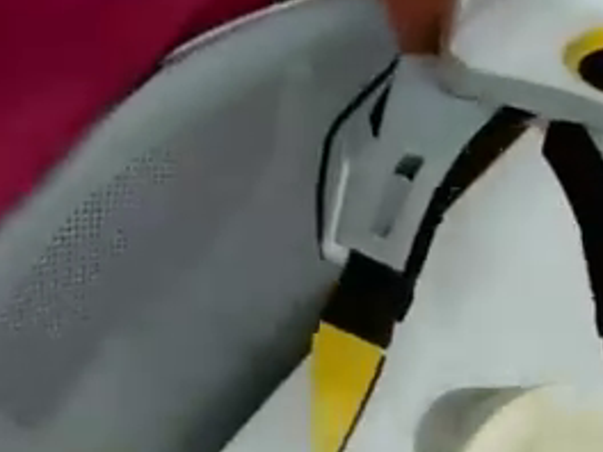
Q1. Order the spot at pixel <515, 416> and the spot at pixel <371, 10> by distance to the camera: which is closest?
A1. the spot at pixel <515, 416>

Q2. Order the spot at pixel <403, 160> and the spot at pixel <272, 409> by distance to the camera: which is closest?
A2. the spot at pixel <403, 160>

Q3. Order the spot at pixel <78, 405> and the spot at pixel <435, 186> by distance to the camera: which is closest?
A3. the spot at pixel <435, 186>

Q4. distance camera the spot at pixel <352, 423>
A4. approximately 13.7 centimetres

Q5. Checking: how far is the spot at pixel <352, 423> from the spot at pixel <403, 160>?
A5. approximately 8.0 centimetres

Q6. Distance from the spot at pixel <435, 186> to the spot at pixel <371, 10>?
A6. approximately 15.3 centimetres

